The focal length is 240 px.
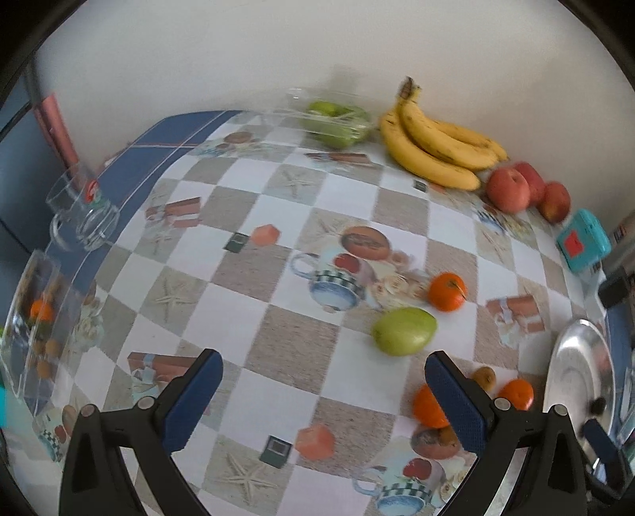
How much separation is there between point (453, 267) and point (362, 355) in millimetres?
139

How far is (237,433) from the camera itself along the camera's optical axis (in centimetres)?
15.9

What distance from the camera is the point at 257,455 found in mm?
151

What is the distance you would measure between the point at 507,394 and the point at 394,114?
37.3 centimetres

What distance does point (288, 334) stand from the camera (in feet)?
0.663

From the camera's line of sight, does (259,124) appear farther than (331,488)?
Yes

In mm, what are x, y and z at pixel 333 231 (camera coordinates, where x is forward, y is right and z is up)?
(254, 12, 51)

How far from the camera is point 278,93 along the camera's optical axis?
37.6 cm

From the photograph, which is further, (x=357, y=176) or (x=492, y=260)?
(x=357, y=176)

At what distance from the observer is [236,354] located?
0.628 ft

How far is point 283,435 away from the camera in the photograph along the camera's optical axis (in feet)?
0.527

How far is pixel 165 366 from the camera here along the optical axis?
0.589 feet

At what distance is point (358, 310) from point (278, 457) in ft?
0.471

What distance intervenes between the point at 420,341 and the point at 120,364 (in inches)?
11.19

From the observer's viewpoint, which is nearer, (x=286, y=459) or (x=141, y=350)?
(x=286, y=459)

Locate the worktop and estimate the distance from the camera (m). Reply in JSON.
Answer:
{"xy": [301, 186], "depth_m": 0.283}

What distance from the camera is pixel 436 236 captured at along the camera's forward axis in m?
0.254

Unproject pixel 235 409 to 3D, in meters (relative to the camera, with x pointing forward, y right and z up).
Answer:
(0.168, -0.070, -0.105)
